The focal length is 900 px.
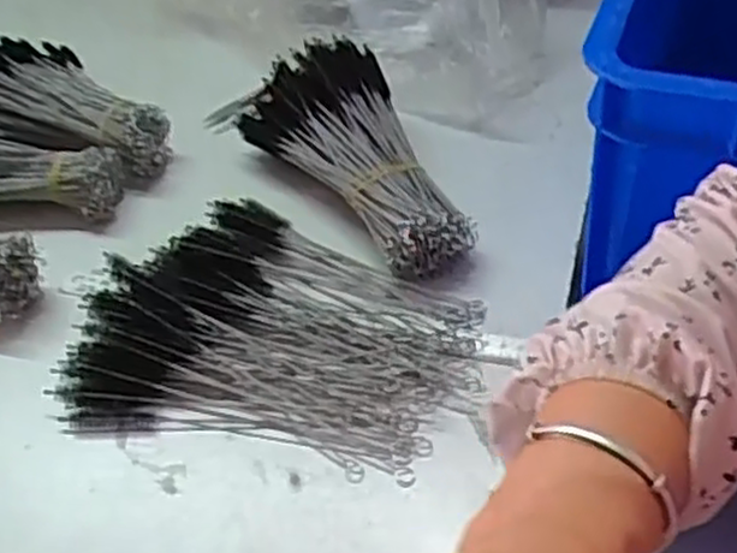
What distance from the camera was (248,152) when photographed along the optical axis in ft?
2.23

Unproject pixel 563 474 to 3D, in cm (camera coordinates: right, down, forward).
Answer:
(6.1, 6.2, 27.9)

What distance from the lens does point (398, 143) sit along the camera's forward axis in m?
0.61

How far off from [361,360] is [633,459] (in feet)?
0.79

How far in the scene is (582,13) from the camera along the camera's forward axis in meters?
0.78

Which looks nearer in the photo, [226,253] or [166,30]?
[226,253]

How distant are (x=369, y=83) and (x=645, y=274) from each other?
342 millimetres

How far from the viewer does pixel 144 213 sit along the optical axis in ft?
2.12

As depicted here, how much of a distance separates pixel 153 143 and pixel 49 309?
0.494 feet

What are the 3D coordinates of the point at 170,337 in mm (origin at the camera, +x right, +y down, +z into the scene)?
(-113, 35, 520)

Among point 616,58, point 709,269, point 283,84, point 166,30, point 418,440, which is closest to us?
point 709,269

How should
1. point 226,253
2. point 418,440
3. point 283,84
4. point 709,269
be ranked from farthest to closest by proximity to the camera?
point 283,84 > point 226,253 > point 418,440 > point 709,269

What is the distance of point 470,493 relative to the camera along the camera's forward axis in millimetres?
455

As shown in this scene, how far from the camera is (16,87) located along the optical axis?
68.7cm

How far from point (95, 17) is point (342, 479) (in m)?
0.61

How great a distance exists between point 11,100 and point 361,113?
26.5cm

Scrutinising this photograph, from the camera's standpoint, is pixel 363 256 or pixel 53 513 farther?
pixel 363 256

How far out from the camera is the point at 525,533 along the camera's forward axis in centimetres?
26.0

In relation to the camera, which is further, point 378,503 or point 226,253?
point 226,253

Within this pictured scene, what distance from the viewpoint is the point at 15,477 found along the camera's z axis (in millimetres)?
483

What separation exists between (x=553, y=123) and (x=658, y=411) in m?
0.41

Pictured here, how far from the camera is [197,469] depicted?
0.48 m

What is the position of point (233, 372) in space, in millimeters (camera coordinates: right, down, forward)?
(-75, 54, 510)
